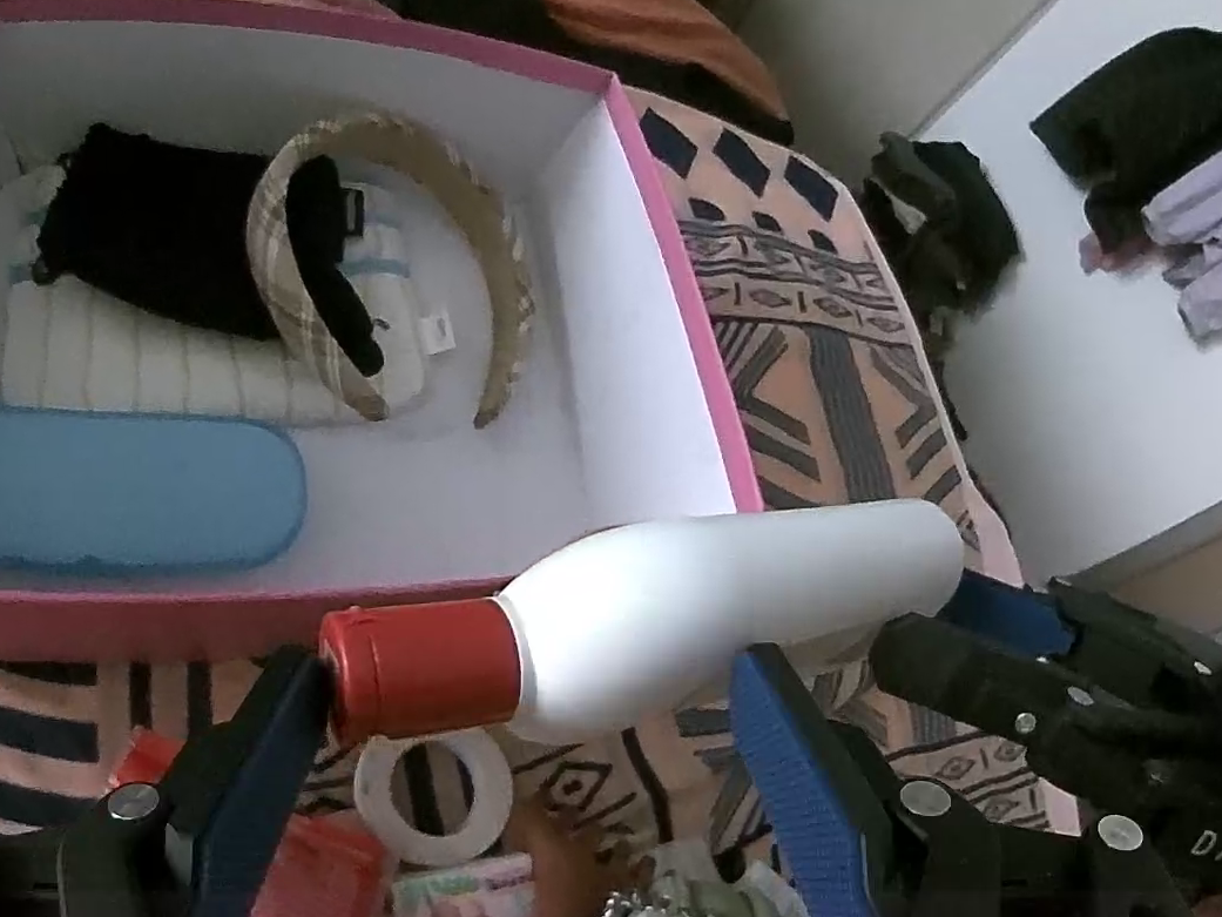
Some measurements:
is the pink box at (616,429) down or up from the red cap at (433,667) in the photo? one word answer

up

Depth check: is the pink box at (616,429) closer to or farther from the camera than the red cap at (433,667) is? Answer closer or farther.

farther

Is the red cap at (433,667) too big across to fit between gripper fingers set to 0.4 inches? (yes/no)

yes

